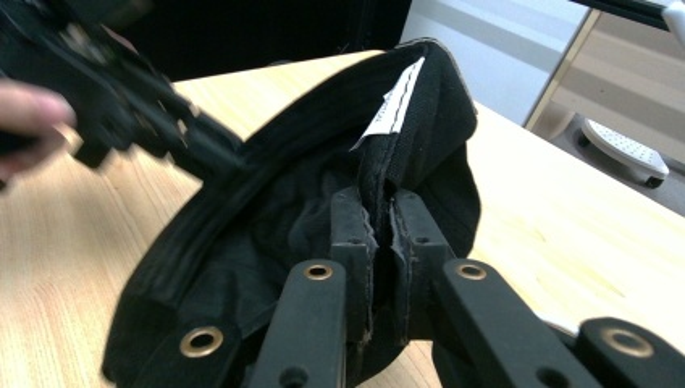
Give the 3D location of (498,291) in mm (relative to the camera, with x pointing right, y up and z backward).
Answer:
(28, -18, -62)

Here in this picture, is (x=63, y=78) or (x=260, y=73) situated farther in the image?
(x=260, y=73)

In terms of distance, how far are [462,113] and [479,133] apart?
36.3 centimetres

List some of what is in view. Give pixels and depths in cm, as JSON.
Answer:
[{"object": "white label", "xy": [393, 102], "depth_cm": 11.9}]

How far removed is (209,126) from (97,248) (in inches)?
4.80

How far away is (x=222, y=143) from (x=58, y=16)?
10.1cm

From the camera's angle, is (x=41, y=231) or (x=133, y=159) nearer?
(x=41, y=231)

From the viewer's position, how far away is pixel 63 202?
0.28 m

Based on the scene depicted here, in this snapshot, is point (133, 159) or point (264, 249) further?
point (133, 159)

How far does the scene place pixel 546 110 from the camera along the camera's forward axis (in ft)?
4.39

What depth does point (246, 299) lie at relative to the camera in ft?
0.61

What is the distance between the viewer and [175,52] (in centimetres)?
87.3

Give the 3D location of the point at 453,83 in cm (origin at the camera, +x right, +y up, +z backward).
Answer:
(3.9, 3.8, -12.2)

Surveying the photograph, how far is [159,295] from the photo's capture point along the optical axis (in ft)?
0.62

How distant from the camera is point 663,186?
1491 mm

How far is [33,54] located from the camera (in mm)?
152

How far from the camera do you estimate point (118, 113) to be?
16.3 cm

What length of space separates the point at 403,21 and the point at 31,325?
137.3 cm
